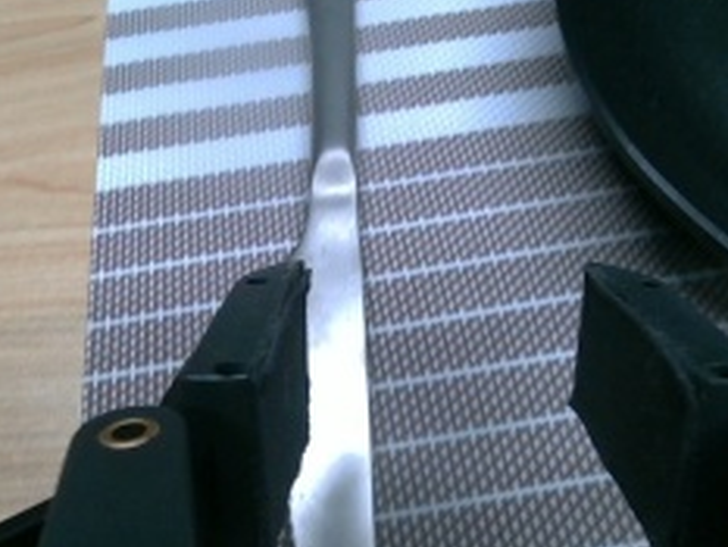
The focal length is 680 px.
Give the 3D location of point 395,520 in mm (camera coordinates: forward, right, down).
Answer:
(124, 6, 46)

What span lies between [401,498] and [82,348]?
76 millimetres

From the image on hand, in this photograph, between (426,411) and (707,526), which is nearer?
(707,526)

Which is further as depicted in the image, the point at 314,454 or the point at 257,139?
the point at 257,139

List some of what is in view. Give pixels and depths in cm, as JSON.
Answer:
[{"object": "table knife", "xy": [332, 373], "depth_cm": 13.8}]

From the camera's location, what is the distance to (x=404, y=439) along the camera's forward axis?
0.132 meters

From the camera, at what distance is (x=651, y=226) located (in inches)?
5.98

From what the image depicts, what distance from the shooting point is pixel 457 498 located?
0.125 m

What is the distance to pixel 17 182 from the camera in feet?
0.568

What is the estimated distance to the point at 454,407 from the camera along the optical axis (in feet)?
0.440

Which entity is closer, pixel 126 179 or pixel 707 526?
pixel 707 526

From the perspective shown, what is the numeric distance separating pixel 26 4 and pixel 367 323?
153 millimetres

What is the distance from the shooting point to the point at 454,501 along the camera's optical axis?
12.5 cm

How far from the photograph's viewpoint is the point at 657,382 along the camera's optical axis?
0.075 metres

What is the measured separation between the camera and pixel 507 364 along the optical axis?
0.138 metres

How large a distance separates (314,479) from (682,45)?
0.136m

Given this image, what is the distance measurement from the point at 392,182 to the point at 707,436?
0.350 ft

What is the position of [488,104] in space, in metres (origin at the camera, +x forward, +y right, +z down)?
(0.174, 0.032, -0.043)
